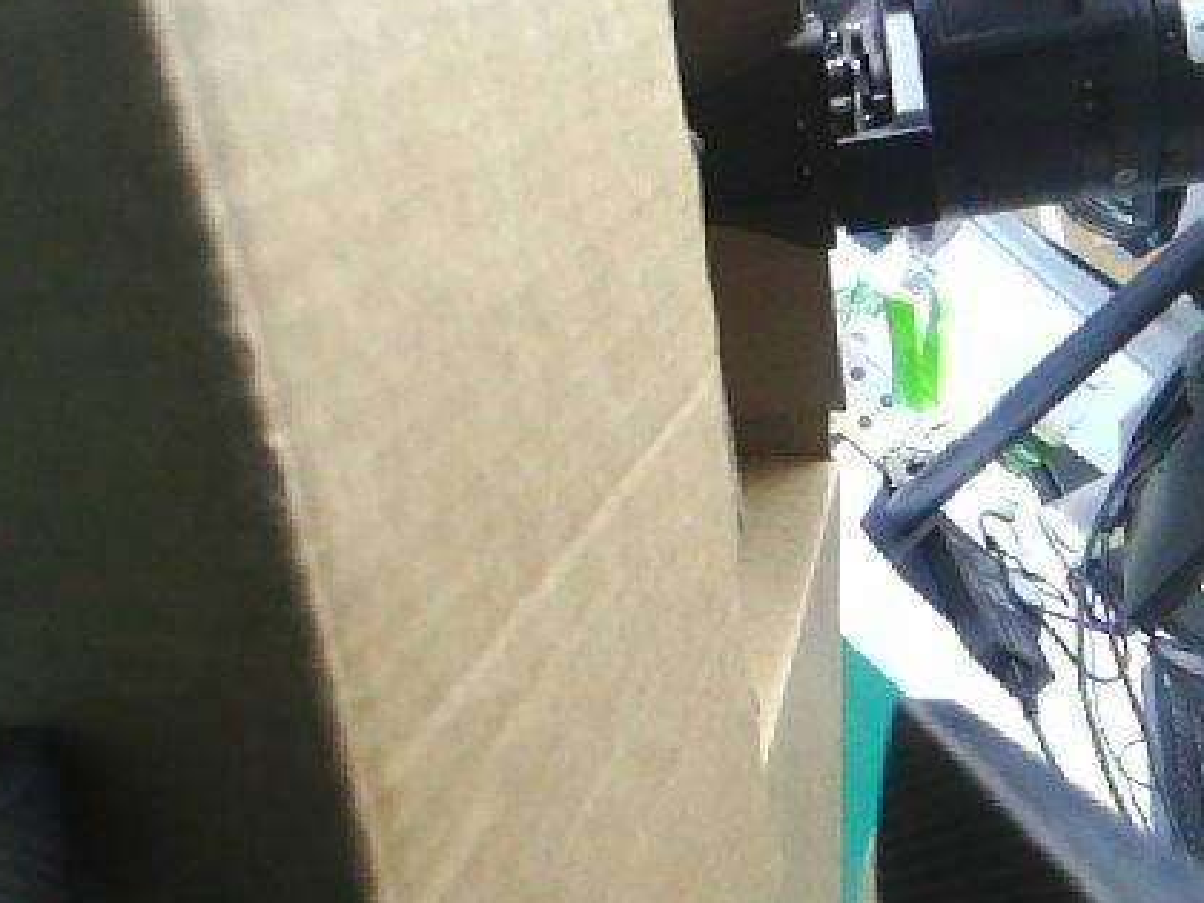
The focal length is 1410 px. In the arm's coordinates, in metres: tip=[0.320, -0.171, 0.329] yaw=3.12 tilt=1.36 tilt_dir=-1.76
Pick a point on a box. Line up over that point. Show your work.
Box: pixel (417, 402)
Spot straight below the gripper: (464, 831)
Gap right in the image ≈ -0.020 m
Gap up in the image ≈ 0.021 m
Image right, in the arm's axes = (cos(yaw), sin(yaw)) = (cos(3.12), sin(3.12)) = (-1.000, 0.022)
Image up, in the arm's axes = (-sin(yaw), cos(yaw)) = (-0.022, -1.000)
Move = gap right × image right + gap up × image up = -0.020 × (-1.000, 0.022) + 0.021 × (-0.022, -1.000) = (0.020, -0.021) m
Target = tip + move = (0.320, -0.171) + (0.020, -0.021) = (0.340, -0.192) m
Distance to move = √(0.020² + (-0.021)²) = 0.029 m
Lined up to begin with (within 0.02 m)? 0.029 ≥ 0.02, so no
